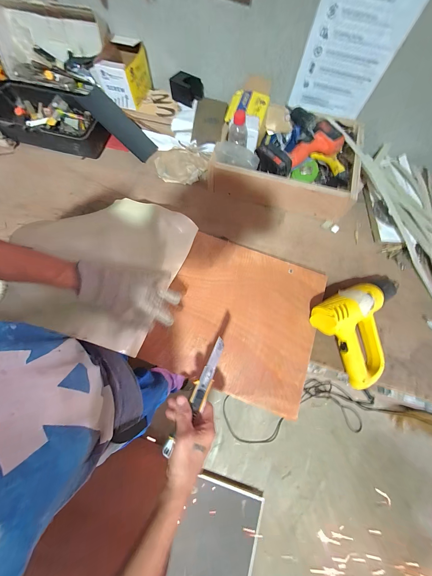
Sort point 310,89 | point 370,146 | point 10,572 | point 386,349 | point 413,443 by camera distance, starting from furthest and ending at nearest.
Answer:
point 413,443 → point 370,146 → point 310,89 → point 386,349 → point 10,572

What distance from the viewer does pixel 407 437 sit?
1051 millimetres

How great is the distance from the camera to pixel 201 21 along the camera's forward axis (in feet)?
1.796

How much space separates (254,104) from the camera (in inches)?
23.70

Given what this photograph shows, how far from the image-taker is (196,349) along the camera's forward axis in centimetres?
49.2

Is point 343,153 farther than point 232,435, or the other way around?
point 232,435

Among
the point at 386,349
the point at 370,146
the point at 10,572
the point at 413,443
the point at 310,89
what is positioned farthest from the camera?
the point at 413,443

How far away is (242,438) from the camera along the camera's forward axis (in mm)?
1088

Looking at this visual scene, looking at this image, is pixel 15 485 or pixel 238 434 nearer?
pixel 15 485

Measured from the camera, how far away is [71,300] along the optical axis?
431 millimetres

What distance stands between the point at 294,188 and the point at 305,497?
1.328m

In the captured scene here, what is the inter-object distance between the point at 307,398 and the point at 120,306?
1.148m

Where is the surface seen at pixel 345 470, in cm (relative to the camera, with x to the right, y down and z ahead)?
(61.1, 86.2, 98.9)

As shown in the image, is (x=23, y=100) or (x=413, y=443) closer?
(x=23, y=100)

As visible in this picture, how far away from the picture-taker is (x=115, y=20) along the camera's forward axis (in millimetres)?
602

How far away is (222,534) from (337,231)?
135.0 centimetres

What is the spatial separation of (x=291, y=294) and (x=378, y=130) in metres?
0.566

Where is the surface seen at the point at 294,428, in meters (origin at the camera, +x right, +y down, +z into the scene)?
(0.403, 0.723, 1.076)

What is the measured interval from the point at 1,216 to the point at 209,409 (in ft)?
2.582

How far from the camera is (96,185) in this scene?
66.6 cm

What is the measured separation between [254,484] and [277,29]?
1.658 metres

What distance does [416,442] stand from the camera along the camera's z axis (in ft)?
3.405

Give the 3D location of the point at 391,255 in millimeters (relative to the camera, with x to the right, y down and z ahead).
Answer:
(484, -90, 580)
